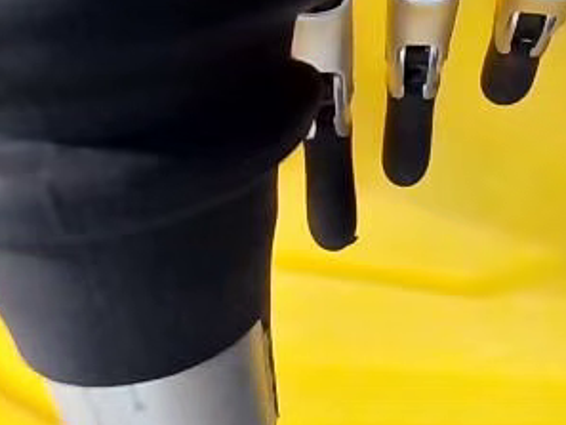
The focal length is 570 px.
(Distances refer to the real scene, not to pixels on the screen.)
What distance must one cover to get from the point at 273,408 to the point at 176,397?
0.77 inches

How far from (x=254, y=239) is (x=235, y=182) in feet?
0.034

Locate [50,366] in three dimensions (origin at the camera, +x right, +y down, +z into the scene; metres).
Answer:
(-0.027, 0.018, 0.068)

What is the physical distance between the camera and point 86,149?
0.172 ft

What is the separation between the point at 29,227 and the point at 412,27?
0.332ft

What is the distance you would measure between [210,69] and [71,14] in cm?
1.3

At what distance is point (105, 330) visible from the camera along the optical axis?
0.063m

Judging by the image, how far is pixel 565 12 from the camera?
0.121 metres

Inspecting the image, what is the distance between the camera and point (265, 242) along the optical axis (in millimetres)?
71

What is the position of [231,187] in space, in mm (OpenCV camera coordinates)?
(-5, -3, 60)

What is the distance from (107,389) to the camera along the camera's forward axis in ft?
0.224

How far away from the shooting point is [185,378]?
0.228ft

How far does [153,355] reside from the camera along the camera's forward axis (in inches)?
2.61

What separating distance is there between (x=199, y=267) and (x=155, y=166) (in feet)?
0.046

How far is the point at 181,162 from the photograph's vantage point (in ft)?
0.180

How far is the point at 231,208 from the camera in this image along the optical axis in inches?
2.48

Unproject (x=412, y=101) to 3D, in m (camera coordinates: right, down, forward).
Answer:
(0.034, -0.029, 0.148)

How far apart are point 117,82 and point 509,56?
4.51 inches
